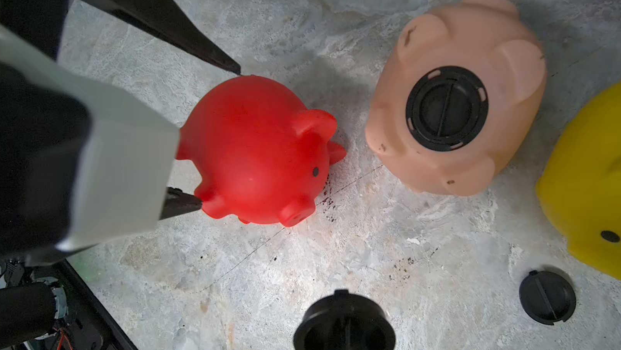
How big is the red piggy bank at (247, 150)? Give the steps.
Physical size ≈ 10.7 cm
Edge pixels: (188, 118), (320, 191)
Size in the image = √((320 − 188)² + (191 − 118)²) = 151 px
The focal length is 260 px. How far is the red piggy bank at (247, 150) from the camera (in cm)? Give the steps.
Depth = focal length × physical size / size in the image = 260 × 10.7 / 151 = 18.4 cm
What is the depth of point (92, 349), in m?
0.316
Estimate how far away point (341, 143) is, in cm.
26.2
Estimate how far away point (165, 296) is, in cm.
30.5
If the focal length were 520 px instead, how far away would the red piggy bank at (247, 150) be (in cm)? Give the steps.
Depth = focal length × physical size / size in the image = 520 × 10.7 / 151 = 36.8 cm
